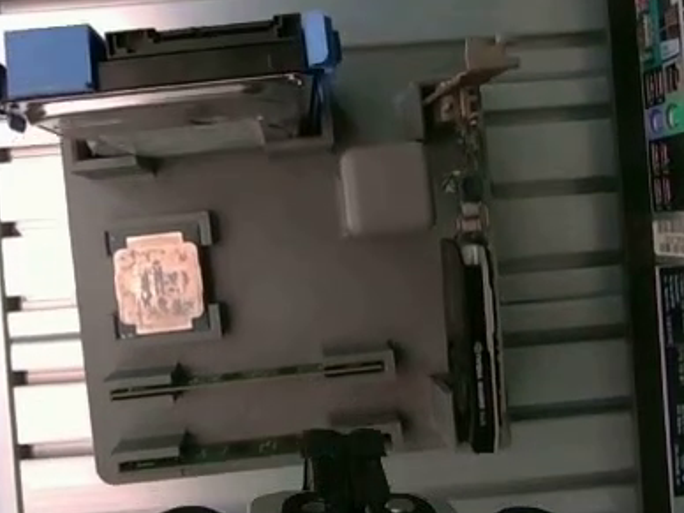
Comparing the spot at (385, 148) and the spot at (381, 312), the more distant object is the spot at (381, 312).
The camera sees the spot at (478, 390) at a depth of 0.298 m.
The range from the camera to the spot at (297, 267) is 0.363 m.
